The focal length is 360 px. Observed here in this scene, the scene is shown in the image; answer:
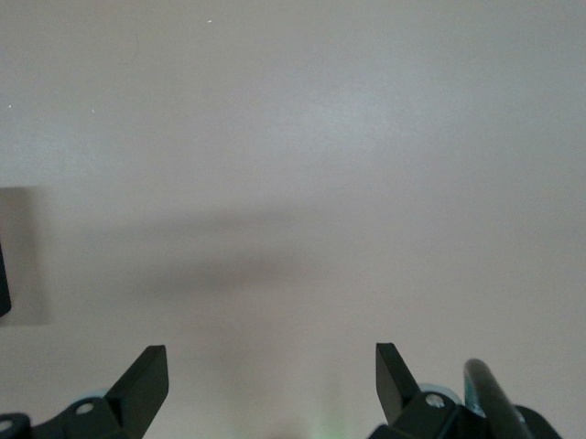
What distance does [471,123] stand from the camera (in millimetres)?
575

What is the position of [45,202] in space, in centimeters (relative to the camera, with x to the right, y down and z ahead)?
(-43.1, -3.2, 60.6)

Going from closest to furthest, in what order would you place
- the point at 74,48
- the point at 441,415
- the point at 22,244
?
the point at 441,415
the point at 74,48
the point at 22,244

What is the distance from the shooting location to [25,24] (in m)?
0.554

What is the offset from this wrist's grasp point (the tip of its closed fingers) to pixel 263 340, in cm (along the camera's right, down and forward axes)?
(-4.8, 16.0, 48.4)

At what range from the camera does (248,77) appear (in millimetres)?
566

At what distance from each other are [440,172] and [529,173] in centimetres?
14.9

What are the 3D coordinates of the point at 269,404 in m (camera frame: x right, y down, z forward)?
(-0.049, 0.351, 0.672)

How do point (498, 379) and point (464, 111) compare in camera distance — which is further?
point (498, 379)

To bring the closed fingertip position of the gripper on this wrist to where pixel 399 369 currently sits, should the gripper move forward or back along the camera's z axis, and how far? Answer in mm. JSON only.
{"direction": "back", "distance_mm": 39}

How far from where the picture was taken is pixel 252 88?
568mm

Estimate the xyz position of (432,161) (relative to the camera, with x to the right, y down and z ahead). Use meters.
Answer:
(0.228, -0.099, 0.586)

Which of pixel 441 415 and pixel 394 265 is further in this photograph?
pixel 394 265

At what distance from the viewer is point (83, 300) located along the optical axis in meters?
0.638

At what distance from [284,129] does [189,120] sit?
15.5cm

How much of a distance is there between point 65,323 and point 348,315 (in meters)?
0.519

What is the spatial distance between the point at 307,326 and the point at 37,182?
53.1 cm

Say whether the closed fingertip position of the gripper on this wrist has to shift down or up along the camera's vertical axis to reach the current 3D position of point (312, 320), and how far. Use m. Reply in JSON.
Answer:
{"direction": "down", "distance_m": 0.120}

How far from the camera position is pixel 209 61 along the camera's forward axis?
0.562 m

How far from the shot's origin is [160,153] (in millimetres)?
589

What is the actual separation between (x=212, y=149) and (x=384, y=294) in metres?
0.387

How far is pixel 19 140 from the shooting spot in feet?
1.925

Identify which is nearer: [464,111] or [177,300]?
[464,111]

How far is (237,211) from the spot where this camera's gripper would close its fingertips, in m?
0.456

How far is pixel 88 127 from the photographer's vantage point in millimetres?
582

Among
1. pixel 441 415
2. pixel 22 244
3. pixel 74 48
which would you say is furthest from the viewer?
pixel 22 244

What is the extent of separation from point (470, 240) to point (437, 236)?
58mm
